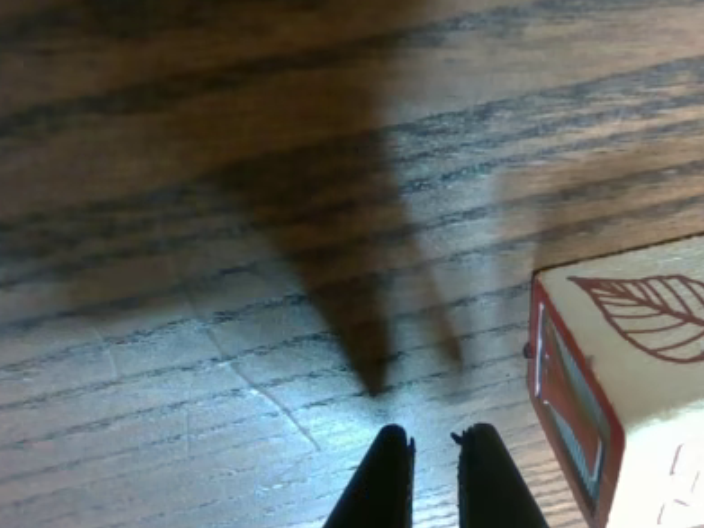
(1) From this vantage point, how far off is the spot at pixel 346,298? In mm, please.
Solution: Approximately 84 mm.
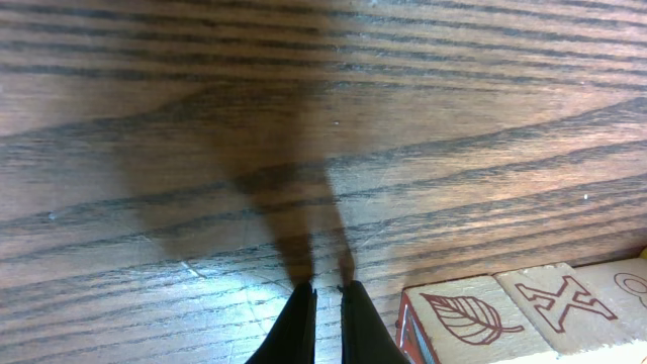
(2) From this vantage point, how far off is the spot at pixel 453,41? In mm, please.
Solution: Approximately 68 mm.
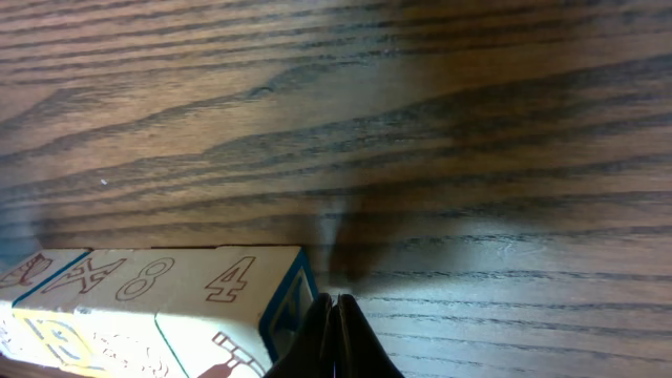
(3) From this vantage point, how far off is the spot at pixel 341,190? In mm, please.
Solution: Approximately 87 mm.
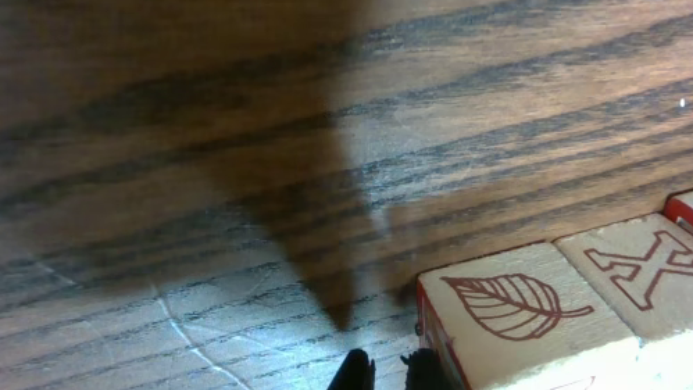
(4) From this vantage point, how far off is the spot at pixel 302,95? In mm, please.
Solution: Approximately 69 mm.
